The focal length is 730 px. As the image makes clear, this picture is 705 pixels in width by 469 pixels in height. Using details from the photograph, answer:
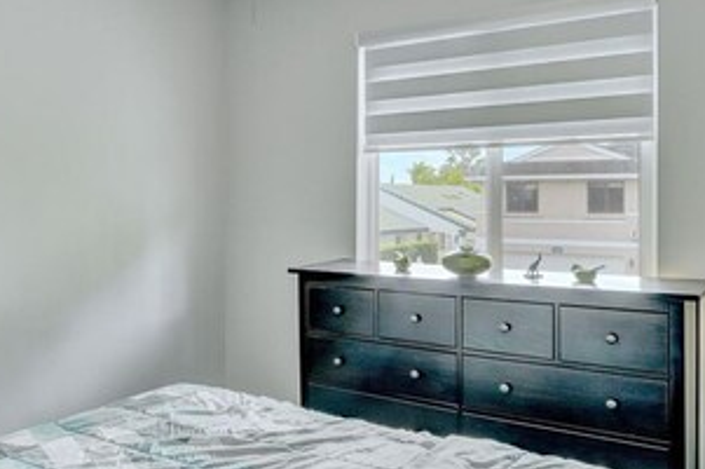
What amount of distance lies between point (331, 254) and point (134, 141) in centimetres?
120

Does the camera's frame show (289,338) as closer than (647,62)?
No

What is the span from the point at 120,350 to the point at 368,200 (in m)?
1.51

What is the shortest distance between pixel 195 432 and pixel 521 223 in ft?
6.88

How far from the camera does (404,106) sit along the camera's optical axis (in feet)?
12.4

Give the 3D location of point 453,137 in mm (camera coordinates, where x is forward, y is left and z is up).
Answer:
(3642, -457, 468)

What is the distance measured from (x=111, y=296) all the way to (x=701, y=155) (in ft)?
8.73

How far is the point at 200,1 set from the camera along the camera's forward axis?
4081 millimetres

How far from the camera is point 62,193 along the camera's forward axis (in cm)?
325

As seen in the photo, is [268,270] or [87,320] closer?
[87,320]

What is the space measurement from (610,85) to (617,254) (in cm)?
71

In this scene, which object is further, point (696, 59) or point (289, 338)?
point (289, 338)

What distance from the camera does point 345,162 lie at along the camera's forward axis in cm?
393

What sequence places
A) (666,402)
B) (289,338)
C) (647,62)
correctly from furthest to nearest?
(289,338) > (647,62) > (666,402)

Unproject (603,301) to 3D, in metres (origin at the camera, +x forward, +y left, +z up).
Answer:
(2.81, -0.87, -0.24)

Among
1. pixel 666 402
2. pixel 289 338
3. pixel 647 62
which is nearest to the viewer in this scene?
pixel 666 402

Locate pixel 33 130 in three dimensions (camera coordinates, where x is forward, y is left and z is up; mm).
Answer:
(3111, 1438, 472)

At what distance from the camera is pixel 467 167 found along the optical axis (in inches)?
145

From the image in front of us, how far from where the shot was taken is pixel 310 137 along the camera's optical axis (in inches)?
158

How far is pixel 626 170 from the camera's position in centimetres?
335

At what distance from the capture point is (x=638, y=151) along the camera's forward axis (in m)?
3.34

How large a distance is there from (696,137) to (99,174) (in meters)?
2.60

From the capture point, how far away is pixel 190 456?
1763mm
